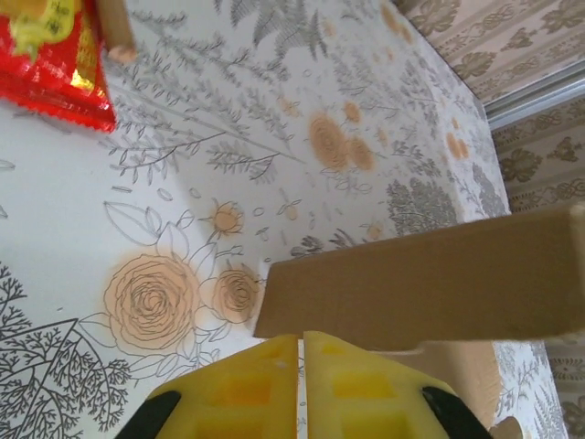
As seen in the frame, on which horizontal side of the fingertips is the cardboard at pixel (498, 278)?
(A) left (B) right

(B)

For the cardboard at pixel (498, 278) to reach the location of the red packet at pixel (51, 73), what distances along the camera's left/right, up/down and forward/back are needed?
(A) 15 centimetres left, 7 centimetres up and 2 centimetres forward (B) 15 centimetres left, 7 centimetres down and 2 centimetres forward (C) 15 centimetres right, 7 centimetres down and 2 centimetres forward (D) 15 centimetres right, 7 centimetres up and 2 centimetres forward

(A)

